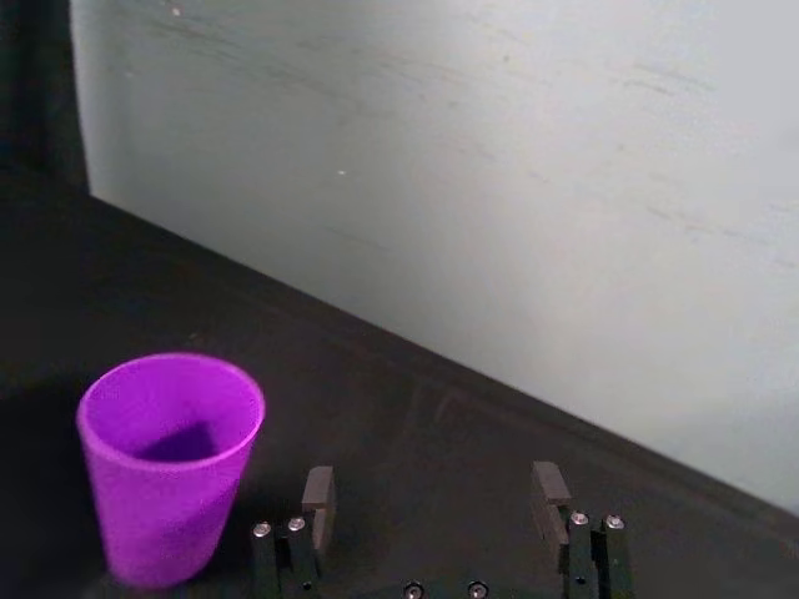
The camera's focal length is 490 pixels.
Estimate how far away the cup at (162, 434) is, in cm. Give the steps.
Physical span ≈ 10.4 cm
Opposite edges: (112, 572), (192, 355)
Apparent span = √((192 - 112)² + (572 - 355)²) = 231 px
Distance from the camera = focal length × physical span / apparent span = 490 × 10.4 / 231 = 22.1 cm
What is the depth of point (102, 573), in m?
0.235
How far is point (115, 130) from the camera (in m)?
0.840
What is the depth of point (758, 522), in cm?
37.7
